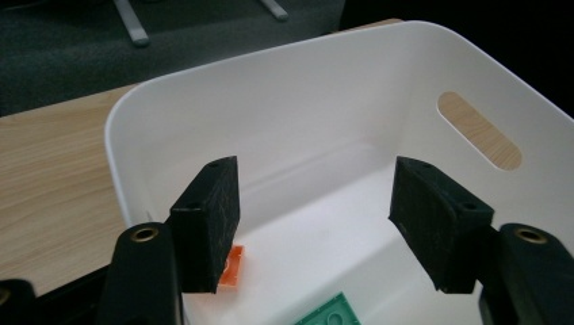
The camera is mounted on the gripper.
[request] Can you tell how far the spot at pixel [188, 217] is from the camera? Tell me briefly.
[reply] The spot at pixel [188, 217] is at a depth of 7.0 centimeters.
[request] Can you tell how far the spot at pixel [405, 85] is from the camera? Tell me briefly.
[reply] The spot at pixel [405, 85] is at a depth of 27.5 centimeters.
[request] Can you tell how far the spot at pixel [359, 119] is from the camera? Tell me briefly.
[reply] The spot at pixel [359, 119] is at a depth of 30.4 centimeters.
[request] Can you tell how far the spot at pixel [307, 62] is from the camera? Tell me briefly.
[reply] The spot at pixel [307, 62] is at a depth of 20.6 centimeters.
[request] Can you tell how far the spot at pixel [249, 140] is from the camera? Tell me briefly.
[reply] The spot at pixel [249, 140] is at a depth of 23.7 centimeters.
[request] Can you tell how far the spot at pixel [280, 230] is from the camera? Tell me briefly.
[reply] The spot at pixel [280, 230] is at a depth of 26.7 centimeters.
